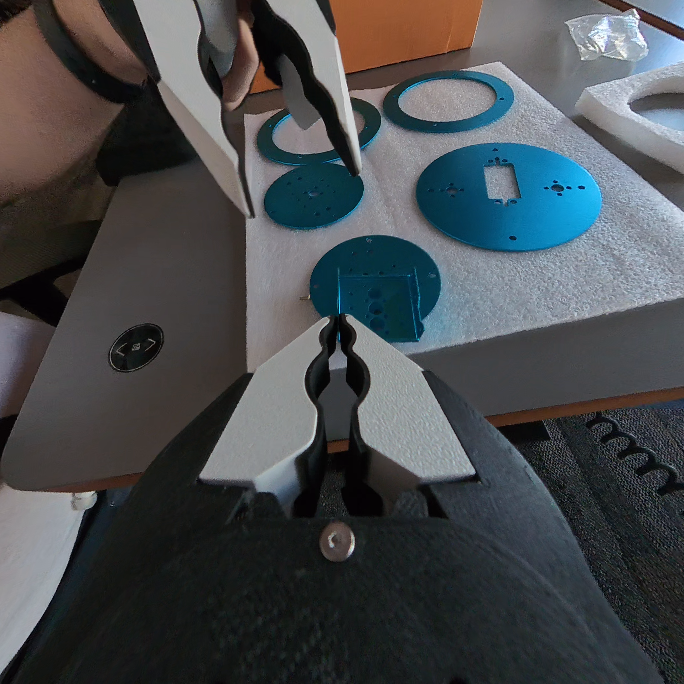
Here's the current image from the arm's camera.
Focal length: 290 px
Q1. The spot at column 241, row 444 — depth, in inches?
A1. Looks like 3 in.

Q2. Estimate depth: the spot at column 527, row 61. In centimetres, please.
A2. Maybe 31 cm.

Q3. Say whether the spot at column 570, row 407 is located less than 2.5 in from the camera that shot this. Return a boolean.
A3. false

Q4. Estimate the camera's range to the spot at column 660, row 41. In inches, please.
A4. The camera is 12 in from the spot at column 660, row 41.

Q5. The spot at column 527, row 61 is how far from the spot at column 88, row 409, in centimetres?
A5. Somewhere around 50 cm.

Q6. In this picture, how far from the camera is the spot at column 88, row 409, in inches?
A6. Roughly 6 in from the viewpoint.

